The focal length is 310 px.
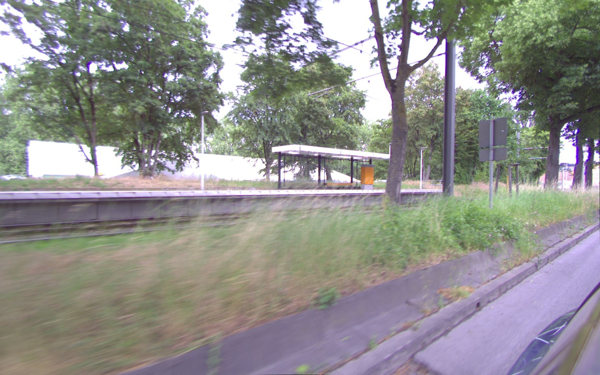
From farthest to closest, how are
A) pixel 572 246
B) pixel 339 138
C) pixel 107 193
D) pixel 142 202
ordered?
pixel 339 138 → pixel 142 202 → pixel 107 193 → pixel 572 246

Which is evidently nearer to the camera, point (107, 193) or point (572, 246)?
point (572, 246)

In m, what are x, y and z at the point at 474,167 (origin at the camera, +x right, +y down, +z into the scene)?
(23.76, -2.13, 41.28)

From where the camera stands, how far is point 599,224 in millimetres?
10821

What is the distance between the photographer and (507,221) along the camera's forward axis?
6.33 metres

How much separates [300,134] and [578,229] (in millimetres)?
18494

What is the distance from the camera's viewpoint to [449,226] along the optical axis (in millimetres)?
5898

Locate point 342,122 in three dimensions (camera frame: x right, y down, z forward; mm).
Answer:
(4380, -5605, 29573)

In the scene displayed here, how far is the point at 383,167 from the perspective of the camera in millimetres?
33944

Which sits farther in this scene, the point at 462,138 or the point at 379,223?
the point at 462,138

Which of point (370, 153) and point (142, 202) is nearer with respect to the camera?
point (142, 202)

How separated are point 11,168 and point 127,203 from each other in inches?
2004

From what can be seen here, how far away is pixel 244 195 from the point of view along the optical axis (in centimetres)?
1569

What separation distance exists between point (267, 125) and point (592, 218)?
1795cm

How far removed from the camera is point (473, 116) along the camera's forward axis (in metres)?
38.7

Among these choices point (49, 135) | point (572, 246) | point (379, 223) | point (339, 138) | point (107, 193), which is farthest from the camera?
point (339, 138)

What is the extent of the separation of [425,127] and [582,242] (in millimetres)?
26816

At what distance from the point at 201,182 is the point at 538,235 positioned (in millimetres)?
14425

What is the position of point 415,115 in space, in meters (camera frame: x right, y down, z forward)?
(13.03, -7.12, 33.73)

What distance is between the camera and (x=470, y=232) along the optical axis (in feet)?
17.8

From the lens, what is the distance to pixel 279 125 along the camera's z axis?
2205cm

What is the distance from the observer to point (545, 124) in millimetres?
16208

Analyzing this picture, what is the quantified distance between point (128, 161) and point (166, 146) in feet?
9.37
